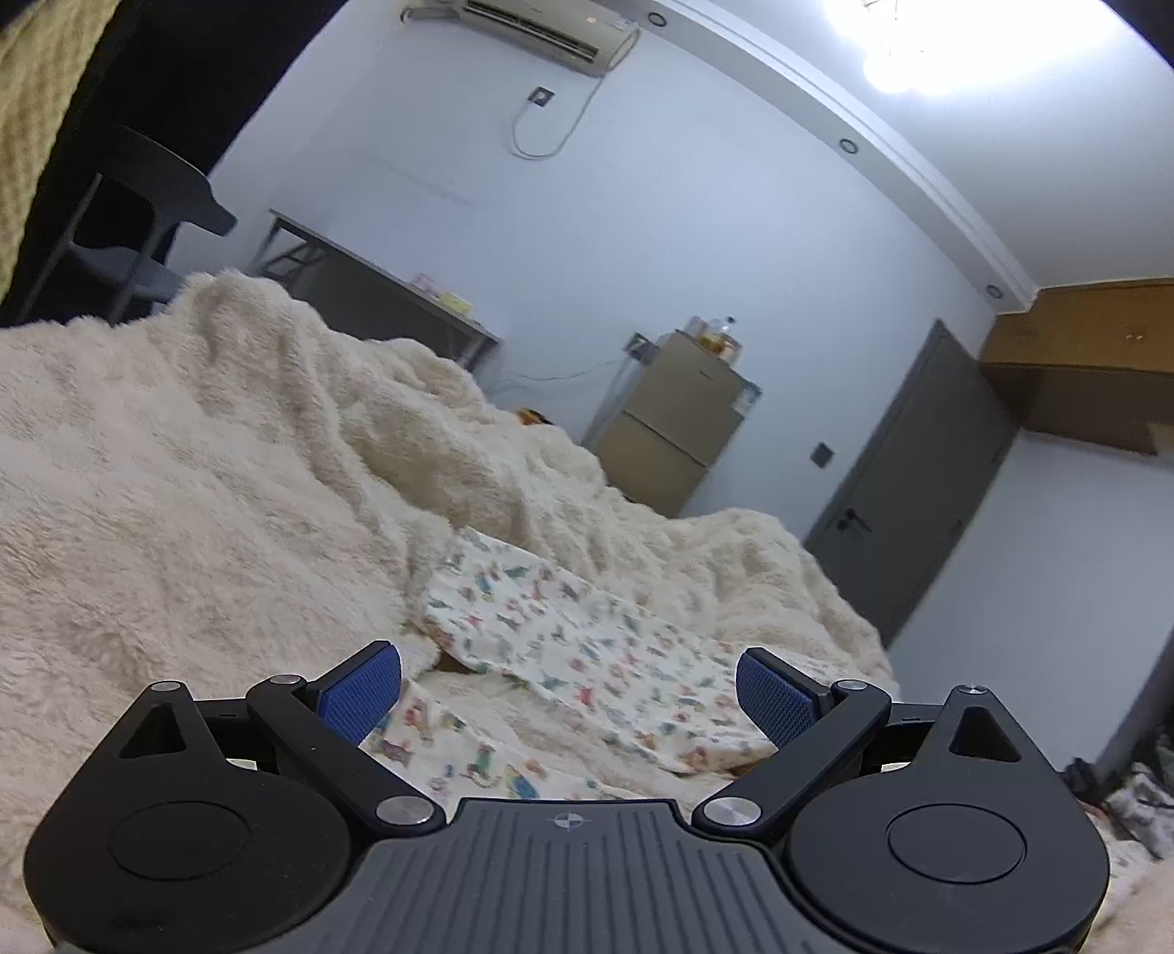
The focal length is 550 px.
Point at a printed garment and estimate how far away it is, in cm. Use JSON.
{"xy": [654, 687], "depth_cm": 51.2}
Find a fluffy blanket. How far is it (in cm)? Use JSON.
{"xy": [234, 492], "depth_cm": 36.1}
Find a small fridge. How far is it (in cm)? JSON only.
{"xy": [687, 405], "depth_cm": 189.9}
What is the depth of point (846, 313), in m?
2.217
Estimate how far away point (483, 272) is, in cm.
211.6
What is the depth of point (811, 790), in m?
0.066
